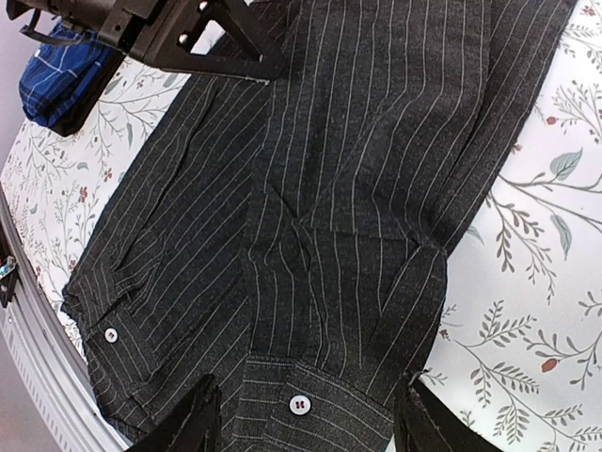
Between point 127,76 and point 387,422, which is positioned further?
point 127,76

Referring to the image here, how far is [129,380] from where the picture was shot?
0.204 meters

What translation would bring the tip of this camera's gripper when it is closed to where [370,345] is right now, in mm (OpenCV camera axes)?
(34, 10, 63)

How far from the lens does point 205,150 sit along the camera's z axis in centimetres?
23.1

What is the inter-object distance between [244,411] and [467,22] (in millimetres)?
271

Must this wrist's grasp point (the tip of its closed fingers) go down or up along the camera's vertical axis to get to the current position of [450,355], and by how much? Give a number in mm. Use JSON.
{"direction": "down", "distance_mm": 21}

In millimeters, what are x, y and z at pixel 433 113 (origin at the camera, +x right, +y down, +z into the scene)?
(76, -65, 169)

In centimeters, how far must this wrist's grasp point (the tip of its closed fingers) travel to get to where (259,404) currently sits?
9.3

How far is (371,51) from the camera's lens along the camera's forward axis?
0.184 m

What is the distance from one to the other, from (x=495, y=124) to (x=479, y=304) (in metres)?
0.104

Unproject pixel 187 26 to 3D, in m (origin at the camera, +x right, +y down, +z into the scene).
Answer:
(-0.060, -0.103, 0.139)

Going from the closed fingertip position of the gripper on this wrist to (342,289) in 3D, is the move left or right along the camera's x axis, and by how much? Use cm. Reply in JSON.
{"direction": "right", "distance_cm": 2.0}

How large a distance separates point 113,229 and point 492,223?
28.7 centimetres

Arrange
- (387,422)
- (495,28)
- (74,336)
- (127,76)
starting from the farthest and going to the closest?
1. (127,76)
2. (74,336)
3. (495,28)
4. (387,422)

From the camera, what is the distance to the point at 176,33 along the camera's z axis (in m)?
0.136

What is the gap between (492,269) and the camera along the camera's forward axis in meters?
0.159

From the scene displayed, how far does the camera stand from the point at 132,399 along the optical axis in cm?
20.0

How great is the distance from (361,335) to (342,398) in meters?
0.037

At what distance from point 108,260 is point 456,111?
0.925 feet

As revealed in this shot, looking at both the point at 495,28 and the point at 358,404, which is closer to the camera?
the point at 358,404

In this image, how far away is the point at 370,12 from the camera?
0.177m

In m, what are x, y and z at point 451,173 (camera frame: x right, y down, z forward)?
(0.084, -0.028, 0.166)

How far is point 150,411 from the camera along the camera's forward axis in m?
0.193

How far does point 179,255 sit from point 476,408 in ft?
0.715

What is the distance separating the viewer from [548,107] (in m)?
0.161

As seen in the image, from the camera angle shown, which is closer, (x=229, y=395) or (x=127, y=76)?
(x=229, y=395)

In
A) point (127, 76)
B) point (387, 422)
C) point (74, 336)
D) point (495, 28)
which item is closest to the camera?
point (387, 422)
